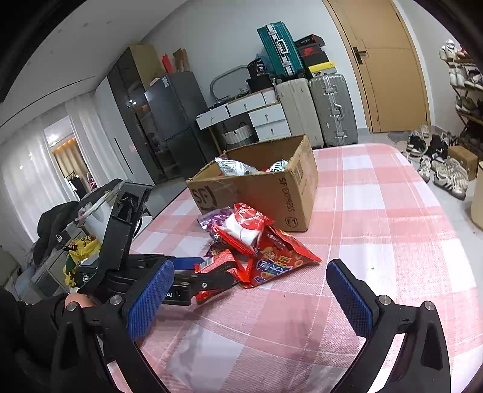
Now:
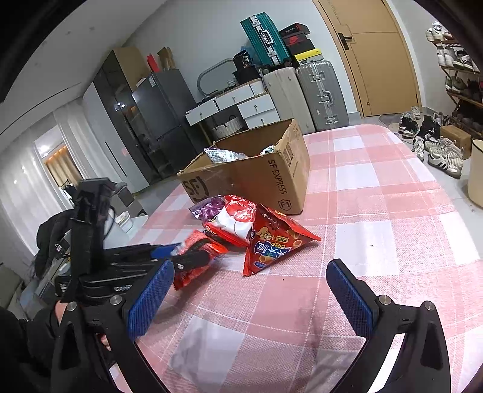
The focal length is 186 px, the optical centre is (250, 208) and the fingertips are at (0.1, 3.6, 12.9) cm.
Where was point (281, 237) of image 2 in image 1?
[283, 257]
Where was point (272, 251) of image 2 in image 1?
[273, 269]
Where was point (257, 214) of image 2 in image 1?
[263, 233]
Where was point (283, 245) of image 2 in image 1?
[284, 264]
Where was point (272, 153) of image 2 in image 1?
[283, 171]
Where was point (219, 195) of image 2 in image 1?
[227, 207]
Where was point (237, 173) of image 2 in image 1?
[247, 187]
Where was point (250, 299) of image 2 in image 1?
[251, 312]
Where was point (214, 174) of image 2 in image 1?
[224, 186]
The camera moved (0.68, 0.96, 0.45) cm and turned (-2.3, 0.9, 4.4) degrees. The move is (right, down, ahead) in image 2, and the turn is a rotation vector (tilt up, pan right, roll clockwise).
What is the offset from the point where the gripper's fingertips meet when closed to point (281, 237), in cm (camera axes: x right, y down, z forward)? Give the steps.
Same point in image 1: (283, 257)
Lens distortion: small
Without the rotation = (283, 257) rotated by (2.3, -0.9, -4.4) degrees = (283, 246)
Parallax in y = 246 - 237 = 9 px, too small to triangulate
Depth by eye: about 19.2 cm
Right of the camera = (x - centre x) * depth / focal length = (281 - 250) * 19.2 / 186 = 3.2 cm
Down from the camera = (y - centre y) * depth / focal length = (237 - 208) * 19.2 / 186 = 3.0 cm
From the fingertips = (right, down, depth) - fingertips = (3.2, 3.0, 19.2) - (0.1, 3.6, 12.9) = (3.1, -0.6, 6.3) cm
Is that point where the fingertips would close? no
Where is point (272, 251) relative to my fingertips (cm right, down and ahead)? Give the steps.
Same point in image 1: (273, 269)
Lens distortion: small
Without the rotation = (273, 269) rotated by (2.3, -0.9, -4.4) degrees = (274, 259)
Parallax in y = 259 - 251 = 8 px, too small to triangulate
Depth by eye: about 19.8 cm
Right of the camera = (x - centre x) * depth / focal length = (272 - 250) * 19.8 / 186 = 2.3 cm
Down from the camera = (y - centre y) * depth / focal length = (251 - 208) * 19.8 / 186 = 4.6 cm
From the fingertips = (right, down, depth) - fingertips = (2.3, 4.6, 19.8) - (0.1, 3.6, 12.9) = (2.2, 1.0, 6.9) cm
Is that point where the fingertips would close? no
